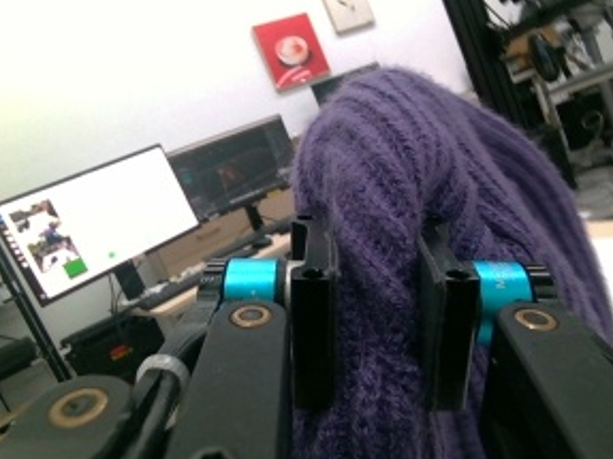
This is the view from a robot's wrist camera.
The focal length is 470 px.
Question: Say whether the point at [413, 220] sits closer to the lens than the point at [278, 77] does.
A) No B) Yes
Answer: B) Yes

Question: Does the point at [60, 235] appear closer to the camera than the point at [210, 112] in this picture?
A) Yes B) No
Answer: A) Yes

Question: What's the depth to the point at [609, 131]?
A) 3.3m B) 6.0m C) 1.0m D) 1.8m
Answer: A) 3.3m

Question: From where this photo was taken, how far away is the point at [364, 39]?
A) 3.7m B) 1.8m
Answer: A) 3.7m

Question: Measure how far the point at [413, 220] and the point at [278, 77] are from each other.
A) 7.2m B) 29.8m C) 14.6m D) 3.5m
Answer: D) 3.5m

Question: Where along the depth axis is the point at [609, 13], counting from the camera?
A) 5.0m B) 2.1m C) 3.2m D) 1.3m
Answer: C) 3.2m

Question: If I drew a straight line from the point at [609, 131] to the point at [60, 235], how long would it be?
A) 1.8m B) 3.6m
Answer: B) 3.6m

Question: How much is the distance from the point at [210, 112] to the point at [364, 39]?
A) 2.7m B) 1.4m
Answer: B) 1.4m

